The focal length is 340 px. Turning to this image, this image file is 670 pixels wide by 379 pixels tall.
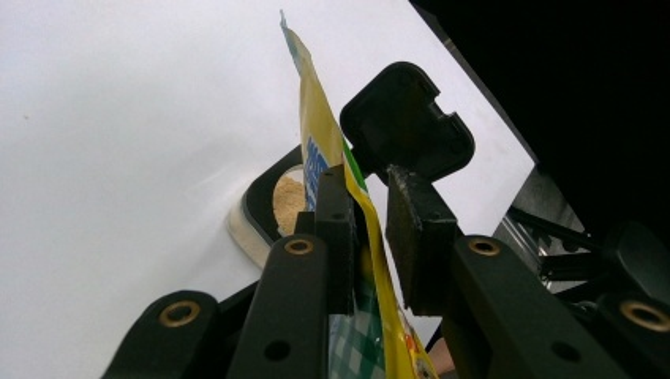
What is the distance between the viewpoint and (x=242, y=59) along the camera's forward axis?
1.047 feet

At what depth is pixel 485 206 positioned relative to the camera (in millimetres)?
413

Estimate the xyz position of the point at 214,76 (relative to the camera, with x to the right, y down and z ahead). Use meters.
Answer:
(-0.107, -0.100, 0.303)

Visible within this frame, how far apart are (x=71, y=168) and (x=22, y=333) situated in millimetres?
108

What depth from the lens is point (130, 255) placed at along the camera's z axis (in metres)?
0.242

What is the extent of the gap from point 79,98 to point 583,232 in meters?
1.719

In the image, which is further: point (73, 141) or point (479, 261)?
point (73, 141)

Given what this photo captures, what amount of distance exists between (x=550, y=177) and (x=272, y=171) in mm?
1564

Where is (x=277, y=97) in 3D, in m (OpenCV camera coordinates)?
(-0.055, -0.088, 0.326)

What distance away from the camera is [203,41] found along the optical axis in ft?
1.004

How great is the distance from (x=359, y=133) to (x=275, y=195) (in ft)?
0.227

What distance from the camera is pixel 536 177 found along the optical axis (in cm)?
150.1

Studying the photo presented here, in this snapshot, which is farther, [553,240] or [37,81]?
[553,240]

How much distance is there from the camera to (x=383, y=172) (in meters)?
0.236

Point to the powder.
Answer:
(288, 199)

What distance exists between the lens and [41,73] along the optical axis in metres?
0.246

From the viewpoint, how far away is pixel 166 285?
248 mm

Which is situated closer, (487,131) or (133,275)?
(133,275)
